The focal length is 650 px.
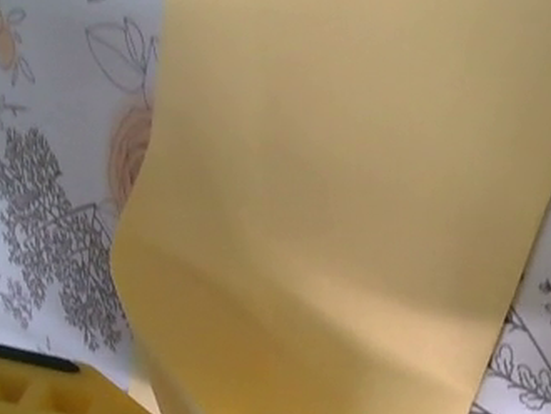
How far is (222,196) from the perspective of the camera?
14.7cm

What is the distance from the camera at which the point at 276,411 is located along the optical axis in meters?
0.146

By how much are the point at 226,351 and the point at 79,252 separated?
65mm

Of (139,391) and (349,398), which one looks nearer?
(349,398)

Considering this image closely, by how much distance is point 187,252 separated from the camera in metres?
0.159

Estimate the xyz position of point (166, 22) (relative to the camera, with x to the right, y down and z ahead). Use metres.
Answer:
(-0.024, -0.041, 0.150)

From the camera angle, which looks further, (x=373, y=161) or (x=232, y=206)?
(x=232, y=206)

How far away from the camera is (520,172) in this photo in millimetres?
99

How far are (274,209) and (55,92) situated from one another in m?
0.086

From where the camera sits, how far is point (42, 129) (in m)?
0.197

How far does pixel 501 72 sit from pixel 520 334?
4.1cm

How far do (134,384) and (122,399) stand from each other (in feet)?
0.157

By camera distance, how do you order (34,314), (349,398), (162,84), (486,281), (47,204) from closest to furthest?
(486,281), (349,398), (162,84), (47,204), (34,314)

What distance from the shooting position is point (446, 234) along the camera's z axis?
0.109 meters

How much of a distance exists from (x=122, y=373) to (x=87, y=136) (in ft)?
0.226

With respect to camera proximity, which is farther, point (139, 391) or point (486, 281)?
point (139, 391)

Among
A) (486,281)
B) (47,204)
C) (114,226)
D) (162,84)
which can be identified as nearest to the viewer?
(486,281)

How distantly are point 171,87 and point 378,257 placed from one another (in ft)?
0.213

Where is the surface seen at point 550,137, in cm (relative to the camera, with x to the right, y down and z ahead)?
(4.0, -1.0, 9.5)

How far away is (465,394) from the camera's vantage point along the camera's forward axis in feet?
0.365

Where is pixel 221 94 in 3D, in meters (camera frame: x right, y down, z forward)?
(-0.011, -0.024, 0.142)

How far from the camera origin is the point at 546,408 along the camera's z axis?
10.1 cm

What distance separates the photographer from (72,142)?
0.186 meters
